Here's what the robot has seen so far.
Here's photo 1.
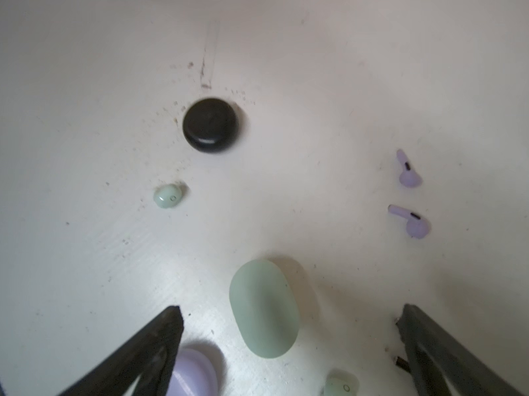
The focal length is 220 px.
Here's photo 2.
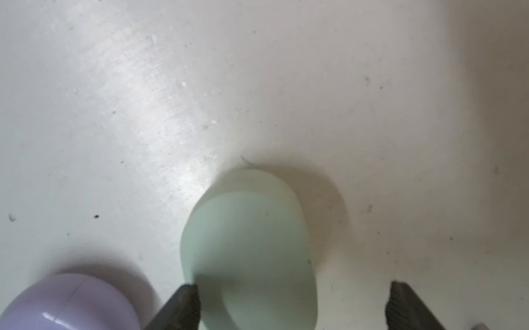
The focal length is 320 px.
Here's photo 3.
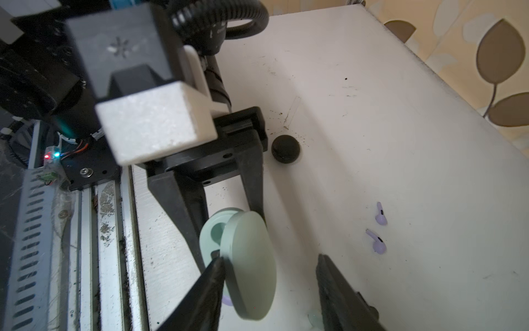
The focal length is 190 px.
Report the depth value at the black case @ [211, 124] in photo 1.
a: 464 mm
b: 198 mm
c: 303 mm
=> b
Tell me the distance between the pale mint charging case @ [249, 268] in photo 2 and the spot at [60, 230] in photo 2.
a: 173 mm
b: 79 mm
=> b
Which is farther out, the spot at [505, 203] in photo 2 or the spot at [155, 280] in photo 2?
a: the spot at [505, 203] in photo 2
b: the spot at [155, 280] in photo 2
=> b
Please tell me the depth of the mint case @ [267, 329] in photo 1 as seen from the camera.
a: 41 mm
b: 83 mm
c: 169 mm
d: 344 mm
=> c
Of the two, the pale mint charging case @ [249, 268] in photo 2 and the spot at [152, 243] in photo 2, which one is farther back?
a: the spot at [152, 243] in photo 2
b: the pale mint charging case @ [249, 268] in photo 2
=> a
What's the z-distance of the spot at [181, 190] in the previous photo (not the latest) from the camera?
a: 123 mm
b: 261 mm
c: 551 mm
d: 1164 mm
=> a
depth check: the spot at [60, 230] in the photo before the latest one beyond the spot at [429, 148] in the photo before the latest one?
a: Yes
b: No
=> a
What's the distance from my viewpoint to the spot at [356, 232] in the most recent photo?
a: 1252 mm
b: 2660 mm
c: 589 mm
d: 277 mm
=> d
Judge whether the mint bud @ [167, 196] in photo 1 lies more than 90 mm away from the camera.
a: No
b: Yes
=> b
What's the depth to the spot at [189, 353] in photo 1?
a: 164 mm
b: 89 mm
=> a
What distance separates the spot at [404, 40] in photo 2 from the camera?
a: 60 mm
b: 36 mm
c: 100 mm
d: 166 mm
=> c
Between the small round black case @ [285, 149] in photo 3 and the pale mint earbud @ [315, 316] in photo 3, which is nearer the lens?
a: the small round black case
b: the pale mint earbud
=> b
